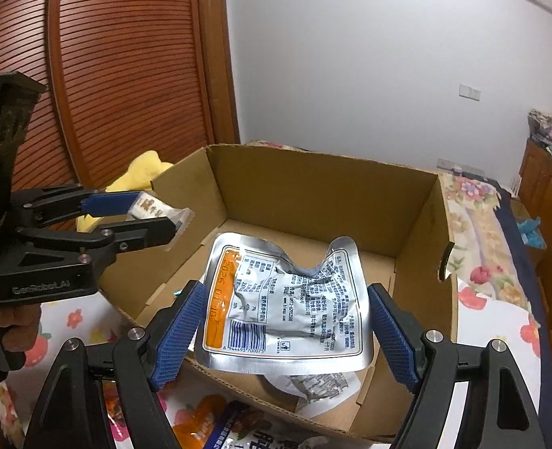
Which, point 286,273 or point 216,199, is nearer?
point 286,273

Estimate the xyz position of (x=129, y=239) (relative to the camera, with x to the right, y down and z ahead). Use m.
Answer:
(-0.086, 0.009, 0.128)

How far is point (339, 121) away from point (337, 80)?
342mm

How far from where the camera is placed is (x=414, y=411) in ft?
0.137

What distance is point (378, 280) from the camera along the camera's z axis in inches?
10.69

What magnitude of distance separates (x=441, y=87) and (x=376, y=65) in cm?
50.8

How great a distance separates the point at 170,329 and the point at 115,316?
0.862ft

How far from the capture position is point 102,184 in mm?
737

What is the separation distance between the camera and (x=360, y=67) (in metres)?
1.480

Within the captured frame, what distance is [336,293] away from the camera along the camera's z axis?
0.349 feet

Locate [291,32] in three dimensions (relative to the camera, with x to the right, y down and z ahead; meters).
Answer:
(0.111, -1.500, 1.513)

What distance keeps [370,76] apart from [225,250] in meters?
1.896

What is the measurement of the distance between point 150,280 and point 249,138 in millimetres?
2224

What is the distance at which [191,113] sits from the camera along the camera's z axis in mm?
1045

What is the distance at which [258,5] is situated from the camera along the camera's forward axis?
4.728ft

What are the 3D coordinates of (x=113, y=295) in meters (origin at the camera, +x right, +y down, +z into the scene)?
(-0.184, 0.080, 0.226)

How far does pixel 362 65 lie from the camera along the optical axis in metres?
1.462

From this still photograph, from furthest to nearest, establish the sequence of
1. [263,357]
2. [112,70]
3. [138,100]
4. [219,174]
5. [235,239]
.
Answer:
[138,100]
[112,70]
[219,174]
[235,239]
[263,357]

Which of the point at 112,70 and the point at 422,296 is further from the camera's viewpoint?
the point at 112,70

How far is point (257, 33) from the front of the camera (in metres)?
1.618

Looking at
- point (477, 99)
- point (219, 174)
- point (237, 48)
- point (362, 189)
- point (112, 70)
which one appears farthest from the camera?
point (237, 48)

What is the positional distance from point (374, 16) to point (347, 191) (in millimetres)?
1789
